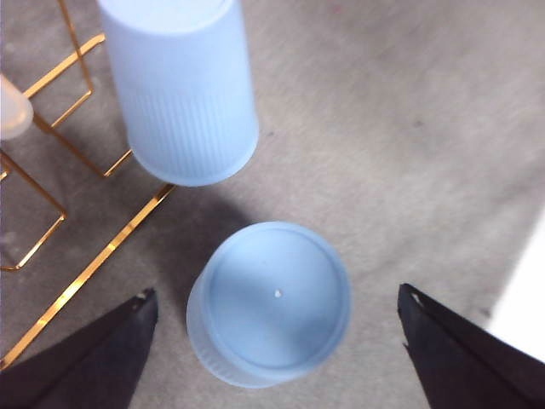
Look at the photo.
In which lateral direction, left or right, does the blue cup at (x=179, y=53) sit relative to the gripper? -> Confirmed: left.
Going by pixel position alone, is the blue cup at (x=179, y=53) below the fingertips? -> No.
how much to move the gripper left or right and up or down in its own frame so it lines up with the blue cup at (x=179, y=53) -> It's 4.2 centimeters to the left and 7.3 centimeters up in the gripper's frame.
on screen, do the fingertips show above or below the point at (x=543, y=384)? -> In the shot, the fingertips are above the point at (x=543, y=384).
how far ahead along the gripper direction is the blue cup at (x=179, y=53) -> About 6.4 centimeters, forward only.
